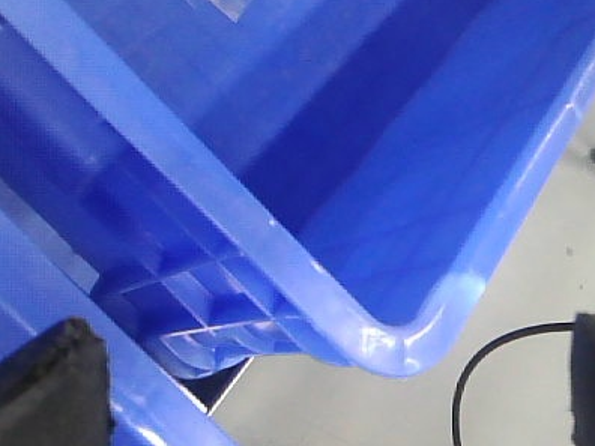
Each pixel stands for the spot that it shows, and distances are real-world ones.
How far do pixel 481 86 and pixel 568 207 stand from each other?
1.249 meters

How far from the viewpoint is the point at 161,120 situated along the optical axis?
19.7 cm

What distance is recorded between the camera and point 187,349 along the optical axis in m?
0.326

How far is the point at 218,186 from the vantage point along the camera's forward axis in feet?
0.661

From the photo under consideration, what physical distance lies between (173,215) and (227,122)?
0.182 meters

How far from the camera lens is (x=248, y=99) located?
0.405 meters

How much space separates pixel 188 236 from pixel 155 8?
20.0 cm

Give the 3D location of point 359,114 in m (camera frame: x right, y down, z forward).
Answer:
(0.037, -0.065, 0.439)

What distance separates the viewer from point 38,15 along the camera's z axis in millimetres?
186

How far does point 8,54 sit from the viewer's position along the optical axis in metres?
0.193

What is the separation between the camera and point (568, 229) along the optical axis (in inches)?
59.74

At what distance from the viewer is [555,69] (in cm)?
31.3

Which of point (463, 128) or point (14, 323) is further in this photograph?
point (463, 128)

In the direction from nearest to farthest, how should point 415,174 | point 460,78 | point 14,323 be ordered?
point 14,323 < point 415,174 < point 460,78

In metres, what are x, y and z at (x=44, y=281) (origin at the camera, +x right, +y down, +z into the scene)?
(-0.058, 0.013, 0.174)

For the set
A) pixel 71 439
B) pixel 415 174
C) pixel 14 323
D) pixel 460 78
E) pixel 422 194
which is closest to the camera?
pixel 71 439

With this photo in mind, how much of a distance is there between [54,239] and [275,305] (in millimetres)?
146

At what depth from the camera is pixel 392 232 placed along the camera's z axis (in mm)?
301

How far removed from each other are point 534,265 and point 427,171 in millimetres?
1200

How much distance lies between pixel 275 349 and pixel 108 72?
0.382 feet

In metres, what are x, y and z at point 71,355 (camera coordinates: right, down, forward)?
(-0.031, 0.018, 0.103)

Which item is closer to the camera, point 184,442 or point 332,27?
point 184,442

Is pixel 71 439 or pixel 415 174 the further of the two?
pixel 415 174
